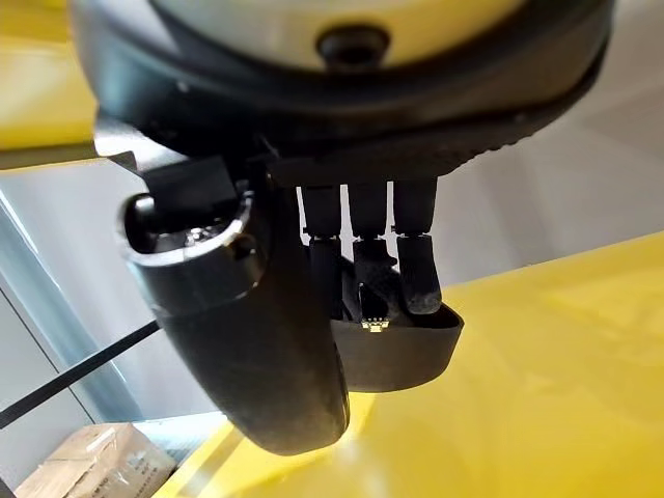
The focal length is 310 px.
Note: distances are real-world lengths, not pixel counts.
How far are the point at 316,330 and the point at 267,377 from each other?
14 mm

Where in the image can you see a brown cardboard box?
[88, 463]

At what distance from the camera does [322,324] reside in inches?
2.85

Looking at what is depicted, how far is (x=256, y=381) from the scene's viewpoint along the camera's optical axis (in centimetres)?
6.8

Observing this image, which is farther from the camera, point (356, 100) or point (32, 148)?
point (32, 148)

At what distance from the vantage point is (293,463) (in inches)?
11.92

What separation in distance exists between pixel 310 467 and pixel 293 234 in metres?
0.297

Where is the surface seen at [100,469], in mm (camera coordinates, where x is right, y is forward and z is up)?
(-856, 1156, -789)

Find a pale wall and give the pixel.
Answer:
(582, 177)

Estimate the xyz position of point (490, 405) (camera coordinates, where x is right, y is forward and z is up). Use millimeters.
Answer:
(126, 246, -116)

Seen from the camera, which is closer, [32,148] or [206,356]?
[206,356]

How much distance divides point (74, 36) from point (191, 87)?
0.023m

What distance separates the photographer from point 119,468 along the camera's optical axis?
1203 mm

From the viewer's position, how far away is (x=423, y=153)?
0.205ft

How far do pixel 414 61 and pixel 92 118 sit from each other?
17.01 inches

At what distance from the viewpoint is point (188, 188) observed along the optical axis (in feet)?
0.185

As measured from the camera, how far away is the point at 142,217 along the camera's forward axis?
60mm

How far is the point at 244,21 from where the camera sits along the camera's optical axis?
4.1cm

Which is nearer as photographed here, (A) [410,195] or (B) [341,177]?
(B) [341,177]
